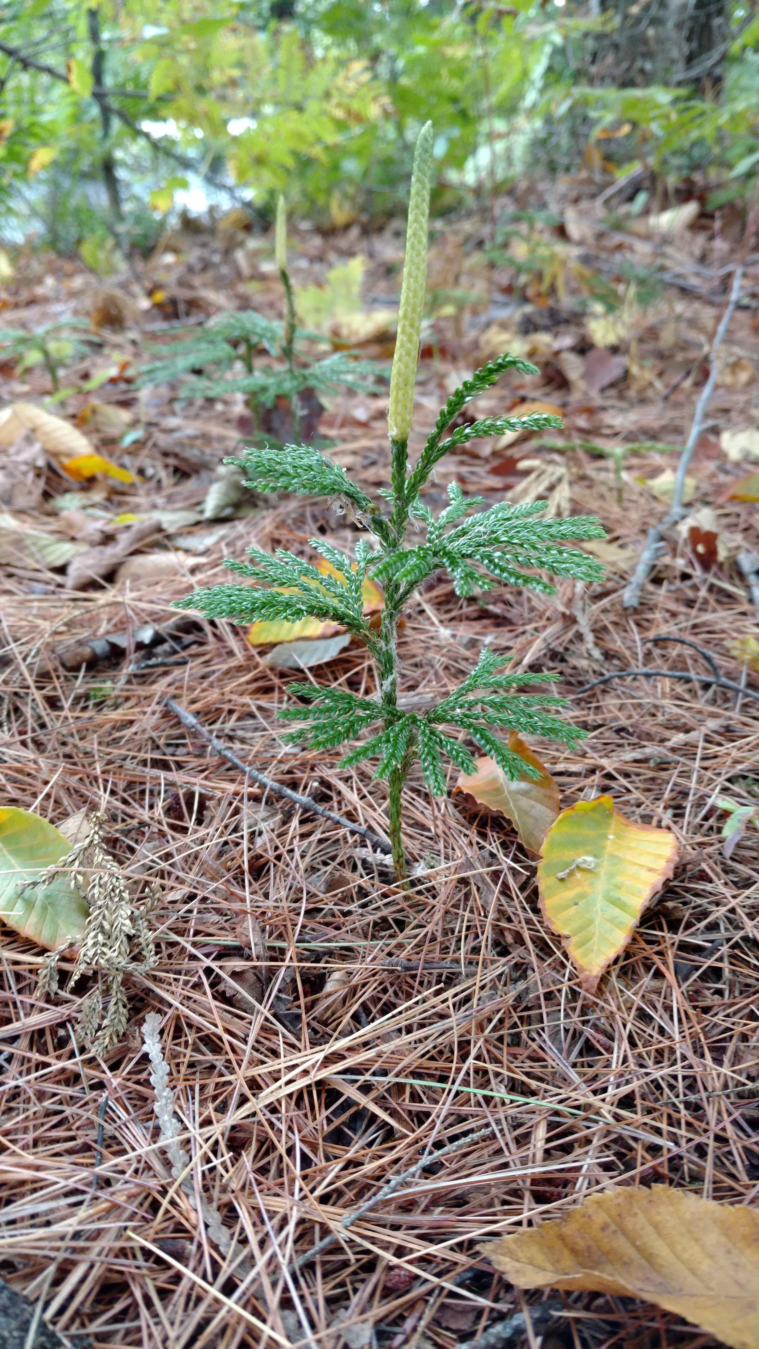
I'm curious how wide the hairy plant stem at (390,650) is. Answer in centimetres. A grasp on the hairy plant stem at (390,650) requires a jaw opening of about 0.3 centimetres.
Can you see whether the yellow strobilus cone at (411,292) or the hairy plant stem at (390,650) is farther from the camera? From the camera's viewpoint, the farther of the yellow strobilus cone at (411,292) and the hairy plant stem at (390,650) is the hairy plant stem.
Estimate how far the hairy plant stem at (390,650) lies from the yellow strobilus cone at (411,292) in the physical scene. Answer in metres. The vector from the yellow strobilus cone at (411,292) to the hairy plant stem at (390,650) has a length of 0.059 metres.
